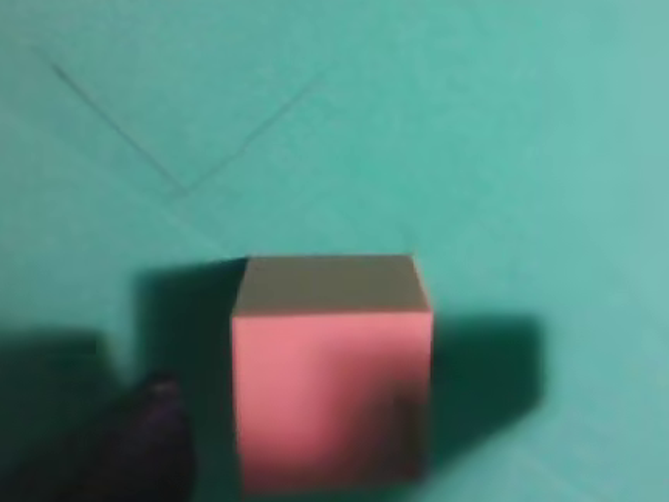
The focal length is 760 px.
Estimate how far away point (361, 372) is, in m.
0.123
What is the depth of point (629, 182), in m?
0.151
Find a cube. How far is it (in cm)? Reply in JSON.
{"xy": [330, 330], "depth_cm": 12.0}
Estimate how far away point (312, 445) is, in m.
0.124
